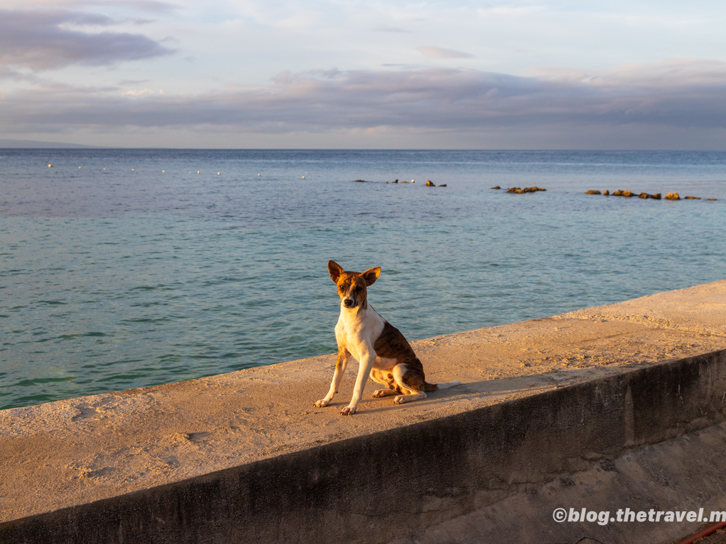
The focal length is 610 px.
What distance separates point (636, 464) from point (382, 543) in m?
2.42

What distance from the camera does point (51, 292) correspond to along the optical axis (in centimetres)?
1396

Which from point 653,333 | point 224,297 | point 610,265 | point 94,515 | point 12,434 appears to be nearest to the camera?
point 94,515

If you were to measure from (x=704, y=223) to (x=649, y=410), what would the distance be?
27.3 m

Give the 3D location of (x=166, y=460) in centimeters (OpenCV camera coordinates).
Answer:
(-114, 110, 352)

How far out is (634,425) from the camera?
16.6 feet

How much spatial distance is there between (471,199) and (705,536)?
39648 millimetres

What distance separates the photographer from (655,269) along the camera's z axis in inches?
709

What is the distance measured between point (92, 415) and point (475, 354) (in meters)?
3.35

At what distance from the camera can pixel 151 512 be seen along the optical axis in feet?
10.4

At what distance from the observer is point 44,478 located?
3.30 metres

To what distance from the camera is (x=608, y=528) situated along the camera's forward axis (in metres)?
4.54

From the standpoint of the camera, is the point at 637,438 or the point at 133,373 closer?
the point at 637,438

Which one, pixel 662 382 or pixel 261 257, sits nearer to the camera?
pixel 662 382

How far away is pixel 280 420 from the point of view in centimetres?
415

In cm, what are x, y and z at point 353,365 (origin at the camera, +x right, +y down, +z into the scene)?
(-9, 86, 557)

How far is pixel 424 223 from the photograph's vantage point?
1148 inches

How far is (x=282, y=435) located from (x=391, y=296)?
10.2 metres

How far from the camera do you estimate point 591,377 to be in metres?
4.83

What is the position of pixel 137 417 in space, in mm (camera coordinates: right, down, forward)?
(-1584, 1022, 4233)

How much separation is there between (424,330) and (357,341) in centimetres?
735

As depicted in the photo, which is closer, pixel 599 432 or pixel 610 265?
pixel 599 432

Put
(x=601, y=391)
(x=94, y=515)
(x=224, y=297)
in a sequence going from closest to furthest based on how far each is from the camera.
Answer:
(x=94, y=515) < (x=601, y=391) < (x=224, y=297)
